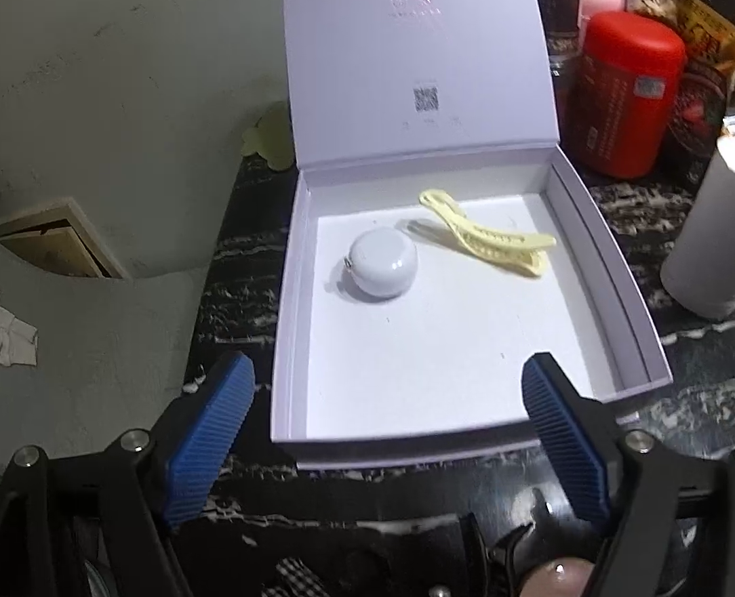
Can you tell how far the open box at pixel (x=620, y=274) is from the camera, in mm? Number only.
237
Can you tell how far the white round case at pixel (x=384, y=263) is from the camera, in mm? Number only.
288
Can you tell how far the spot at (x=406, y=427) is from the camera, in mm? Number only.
255
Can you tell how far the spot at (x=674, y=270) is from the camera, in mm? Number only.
261
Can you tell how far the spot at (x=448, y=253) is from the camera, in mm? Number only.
327
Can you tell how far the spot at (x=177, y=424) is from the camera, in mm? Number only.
83
